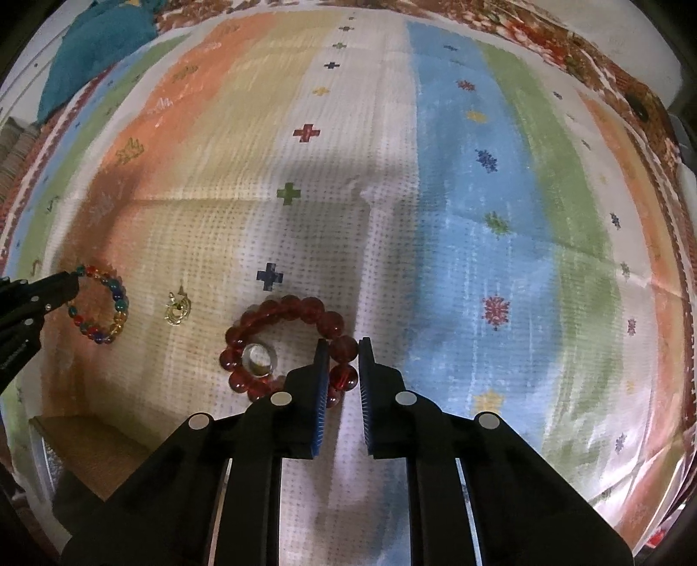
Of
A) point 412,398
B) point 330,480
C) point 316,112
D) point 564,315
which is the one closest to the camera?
point 412,398

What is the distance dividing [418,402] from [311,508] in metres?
0.105

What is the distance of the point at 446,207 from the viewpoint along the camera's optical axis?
0.527 ft

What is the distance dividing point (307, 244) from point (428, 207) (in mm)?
80

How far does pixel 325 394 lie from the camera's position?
0.293 feet

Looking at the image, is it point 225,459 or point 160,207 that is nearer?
point 225,459

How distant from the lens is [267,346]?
0.456 ft

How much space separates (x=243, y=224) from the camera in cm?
15.8

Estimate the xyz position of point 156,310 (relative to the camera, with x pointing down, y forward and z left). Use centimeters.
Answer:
(1.7, 14.3, 12.6)

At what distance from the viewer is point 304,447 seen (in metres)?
0.064

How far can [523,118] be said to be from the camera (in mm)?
200

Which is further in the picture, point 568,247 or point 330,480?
point 568,247

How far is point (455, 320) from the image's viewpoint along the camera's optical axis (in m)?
0.144

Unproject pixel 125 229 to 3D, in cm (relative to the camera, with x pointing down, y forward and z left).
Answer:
(-4.4, 15.6, 17.8)

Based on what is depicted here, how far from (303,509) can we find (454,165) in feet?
0.807

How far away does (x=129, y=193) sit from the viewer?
16.6cm

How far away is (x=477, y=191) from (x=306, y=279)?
13.2 cm

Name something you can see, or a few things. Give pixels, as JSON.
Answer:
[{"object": "red bead bracelet", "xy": [306, 312]}, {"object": "ring", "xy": [261, 359]}, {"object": "brown box", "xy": [92, 453]}]
